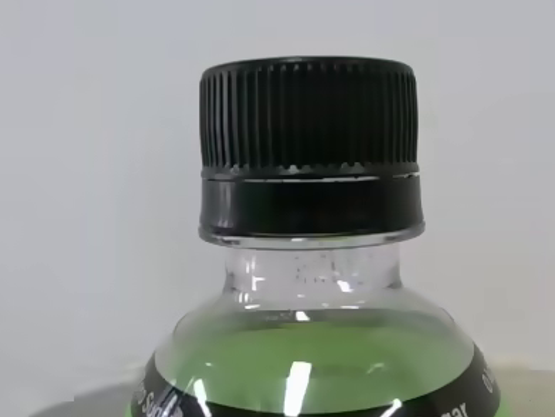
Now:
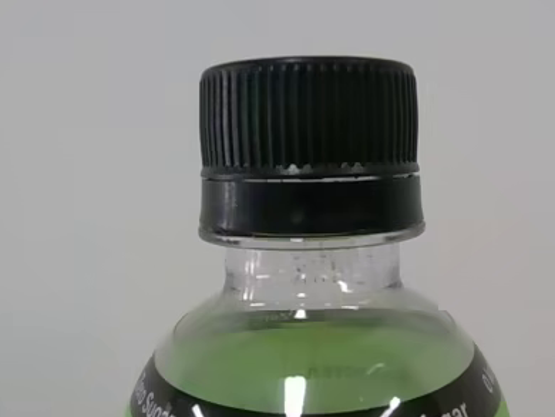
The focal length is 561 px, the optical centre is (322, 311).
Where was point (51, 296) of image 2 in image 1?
hidden
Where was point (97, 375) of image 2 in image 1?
hidden
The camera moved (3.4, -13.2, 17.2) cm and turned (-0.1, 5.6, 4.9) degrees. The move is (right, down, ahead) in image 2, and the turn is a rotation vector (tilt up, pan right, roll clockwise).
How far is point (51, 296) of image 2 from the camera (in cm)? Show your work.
Same point in image 1: hidden, so can't triangulate
Depth by eye ≈ 25.3 cm
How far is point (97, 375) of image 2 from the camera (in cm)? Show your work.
Same point in image 1: hidden, so can't triangulate
Depth by eye ≈ 25.8 cm
